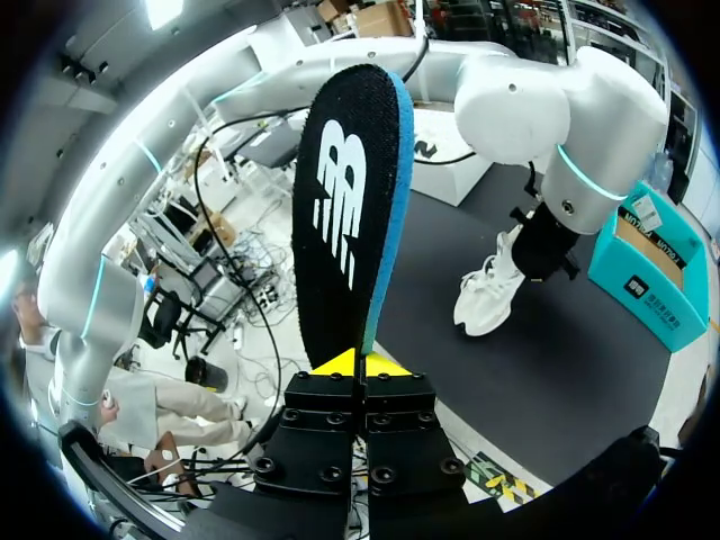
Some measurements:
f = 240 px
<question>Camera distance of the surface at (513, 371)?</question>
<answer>In this image, the depth of the surface at (513, 371) is roughly 0.352 m.</answer>
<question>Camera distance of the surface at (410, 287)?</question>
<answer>In this image, the depth of the surface at (410, 287) is roughly 0.538 m.</answer>
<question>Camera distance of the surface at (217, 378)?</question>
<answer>In this image, the depth of the surface at (217, 378) is roughly 1.392 m.</answer>
